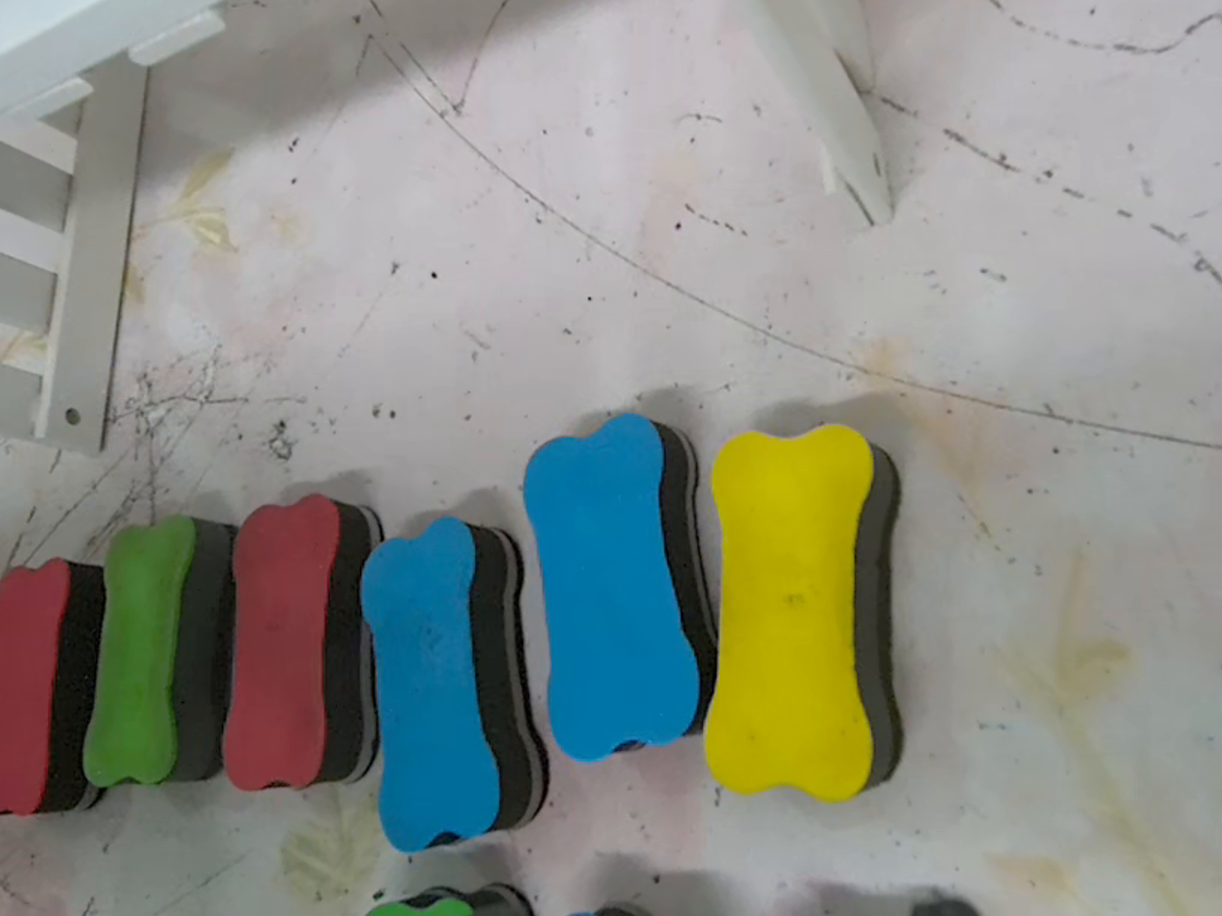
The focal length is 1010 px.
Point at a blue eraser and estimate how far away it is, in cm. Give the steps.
Pixel: (615, 483)
Opposite edges: (542, 595), (702, 577)
Apparent span = sqrt((702 - 542)**2 + (595 - 577)**2) = 161 px
Real span ~ 3.9 cm
Distance = focal length * real span / apparent span = 1010 * 3.9 / 161 = 24.5 cm
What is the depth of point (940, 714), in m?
0.212
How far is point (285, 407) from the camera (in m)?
0.322
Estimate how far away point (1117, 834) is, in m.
0.193
